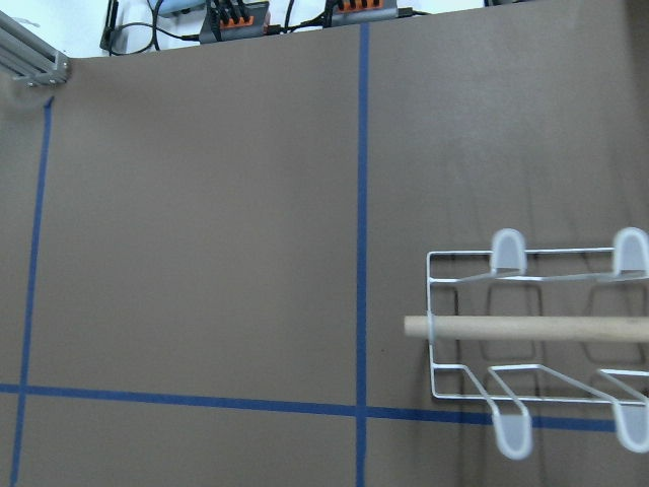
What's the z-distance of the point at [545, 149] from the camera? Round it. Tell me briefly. Approximately 44 centimetres.
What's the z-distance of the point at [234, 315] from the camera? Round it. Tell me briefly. Approximately 49 centimetres.
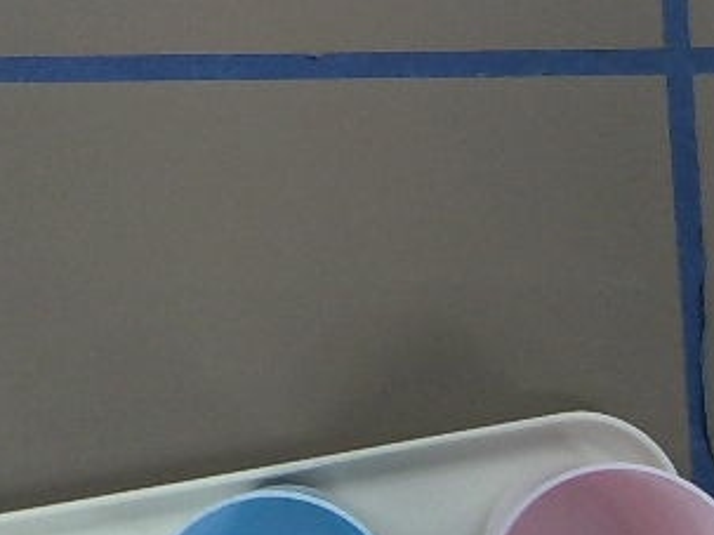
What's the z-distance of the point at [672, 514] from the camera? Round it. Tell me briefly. Approximately 35 centimetres.
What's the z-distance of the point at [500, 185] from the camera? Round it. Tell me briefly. Approximately 37 centimetres.
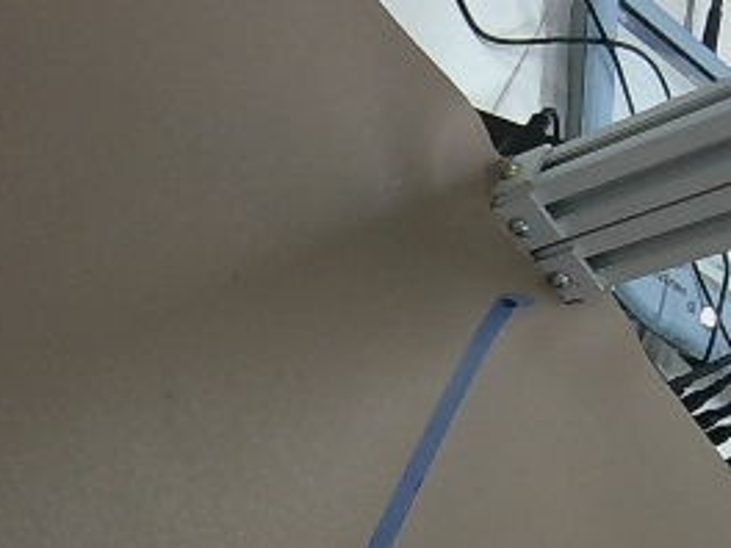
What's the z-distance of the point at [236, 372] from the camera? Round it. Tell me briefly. Approximately 45 centimetres.
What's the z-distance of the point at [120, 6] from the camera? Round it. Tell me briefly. Approximately 46 centimetres.
